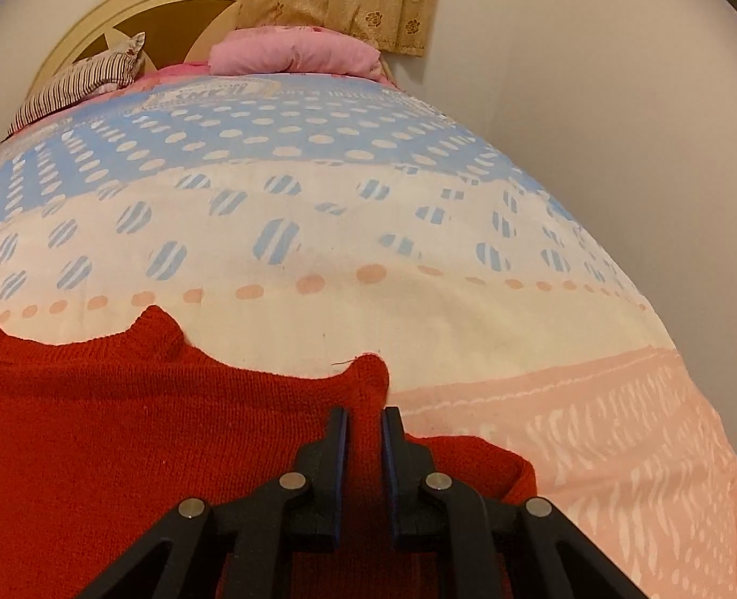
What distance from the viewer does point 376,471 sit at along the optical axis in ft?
0.323

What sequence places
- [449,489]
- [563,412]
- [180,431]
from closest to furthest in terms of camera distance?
1. [449,489]
2. [180,431]
3. [563,412]

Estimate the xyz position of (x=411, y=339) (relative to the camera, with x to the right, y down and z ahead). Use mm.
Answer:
(20, 19, 153)

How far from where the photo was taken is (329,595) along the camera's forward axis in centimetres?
6.9

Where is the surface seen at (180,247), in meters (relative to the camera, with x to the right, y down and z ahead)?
(-0.112, -0.034, 0.173)

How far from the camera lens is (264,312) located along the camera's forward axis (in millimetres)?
151

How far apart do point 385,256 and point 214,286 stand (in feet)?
0.317

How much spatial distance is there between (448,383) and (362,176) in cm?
20.0

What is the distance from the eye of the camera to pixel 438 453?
0.337ft

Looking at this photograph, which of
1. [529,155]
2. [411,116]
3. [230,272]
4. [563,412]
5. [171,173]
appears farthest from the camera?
[529,155]

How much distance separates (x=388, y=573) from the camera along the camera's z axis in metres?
0.075

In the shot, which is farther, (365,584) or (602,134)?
(602,134)

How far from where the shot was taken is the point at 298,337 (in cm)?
14.4

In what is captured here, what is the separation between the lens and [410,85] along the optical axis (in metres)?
1.367

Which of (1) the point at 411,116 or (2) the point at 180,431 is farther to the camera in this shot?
(1) the point at 411,116

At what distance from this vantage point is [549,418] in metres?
0.133

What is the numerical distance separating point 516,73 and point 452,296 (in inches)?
68.08

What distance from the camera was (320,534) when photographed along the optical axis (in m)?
0.057

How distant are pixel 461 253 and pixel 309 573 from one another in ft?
0.645

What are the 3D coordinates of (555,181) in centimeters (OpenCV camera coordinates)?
(81.2, -53.1, 120.9)

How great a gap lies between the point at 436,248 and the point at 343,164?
0.136 meters

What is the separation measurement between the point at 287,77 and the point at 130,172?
0.635 meters

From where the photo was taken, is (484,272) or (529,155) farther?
(529,155)
